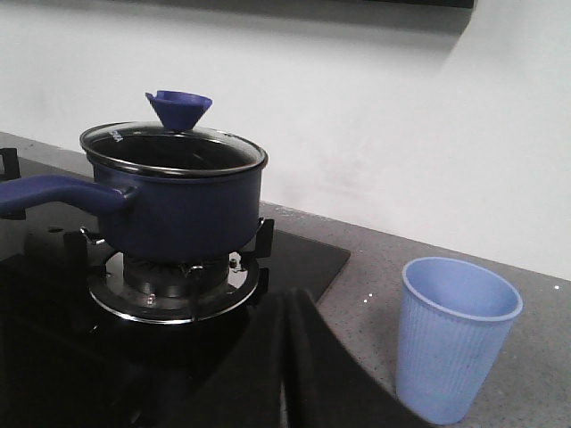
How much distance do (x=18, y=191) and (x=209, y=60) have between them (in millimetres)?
453

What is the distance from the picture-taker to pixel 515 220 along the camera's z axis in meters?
0.57

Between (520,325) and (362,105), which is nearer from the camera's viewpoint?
(520,325)

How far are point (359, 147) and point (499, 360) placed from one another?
327 millimetres

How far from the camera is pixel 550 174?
54.1 centimetres

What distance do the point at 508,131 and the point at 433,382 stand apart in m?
0.36

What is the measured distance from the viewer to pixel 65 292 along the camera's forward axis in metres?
0.43

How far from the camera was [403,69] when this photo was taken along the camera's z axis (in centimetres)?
57.0

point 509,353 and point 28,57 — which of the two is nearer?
point 509,353

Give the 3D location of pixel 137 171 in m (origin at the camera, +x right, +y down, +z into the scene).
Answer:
(-0.120, -0.026, 0.348)

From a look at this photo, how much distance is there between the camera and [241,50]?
64.8cm

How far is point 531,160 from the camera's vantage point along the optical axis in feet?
1.79

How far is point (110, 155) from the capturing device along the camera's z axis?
35.6 centimetres

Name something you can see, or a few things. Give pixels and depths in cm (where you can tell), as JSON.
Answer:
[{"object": "pale blue ribbed cup", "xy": [456, 334], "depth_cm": 28.5}, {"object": "glass lid", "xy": [173, 147]}, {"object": "blue cone knob", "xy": [178, 108], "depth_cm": 38.5}, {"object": "pot", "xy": [178, 200], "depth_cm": 35.9}]

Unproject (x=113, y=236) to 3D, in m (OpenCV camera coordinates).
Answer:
(-0.153, 0.028, 0.383)

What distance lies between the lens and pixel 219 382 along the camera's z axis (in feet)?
0.22

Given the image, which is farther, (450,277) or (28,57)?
(28,57)

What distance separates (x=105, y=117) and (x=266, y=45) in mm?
350
